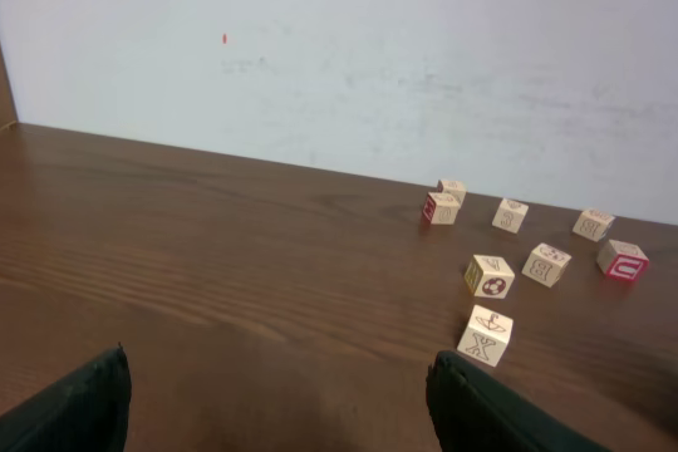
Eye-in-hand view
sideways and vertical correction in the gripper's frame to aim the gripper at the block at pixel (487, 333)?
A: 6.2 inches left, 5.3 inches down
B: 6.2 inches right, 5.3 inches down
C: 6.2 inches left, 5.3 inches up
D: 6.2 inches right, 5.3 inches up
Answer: B: 6.2 inches right, 5.3 inches down
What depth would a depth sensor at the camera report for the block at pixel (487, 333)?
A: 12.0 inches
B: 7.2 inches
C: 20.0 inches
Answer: A: 12.0 inches
